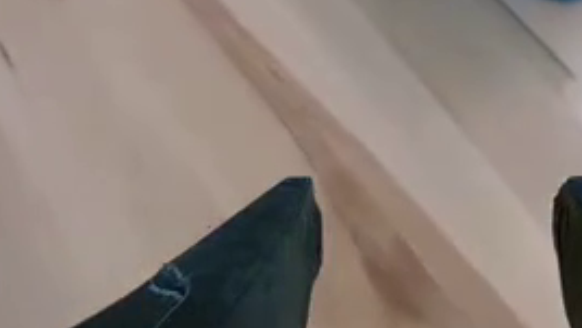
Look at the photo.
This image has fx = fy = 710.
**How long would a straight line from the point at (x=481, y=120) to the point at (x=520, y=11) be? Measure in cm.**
5.6

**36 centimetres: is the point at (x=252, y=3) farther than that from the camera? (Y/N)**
N

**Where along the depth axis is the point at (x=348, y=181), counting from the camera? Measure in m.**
0.247

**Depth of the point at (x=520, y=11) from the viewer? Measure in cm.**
28.1

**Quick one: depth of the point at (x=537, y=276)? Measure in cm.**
23.8

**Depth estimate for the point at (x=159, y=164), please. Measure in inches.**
9.6

